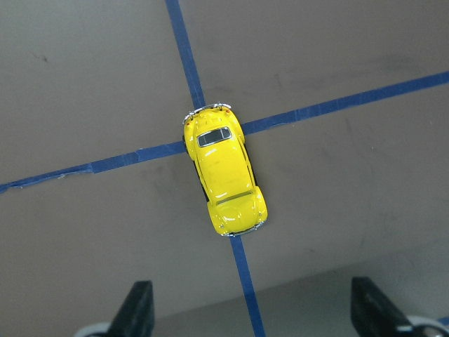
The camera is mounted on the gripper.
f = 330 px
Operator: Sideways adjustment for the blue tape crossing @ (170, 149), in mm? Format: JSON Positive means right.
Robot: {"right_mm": -60}
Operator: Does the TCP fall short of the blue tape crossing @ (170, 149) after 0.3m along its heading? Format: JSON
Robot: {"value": false}
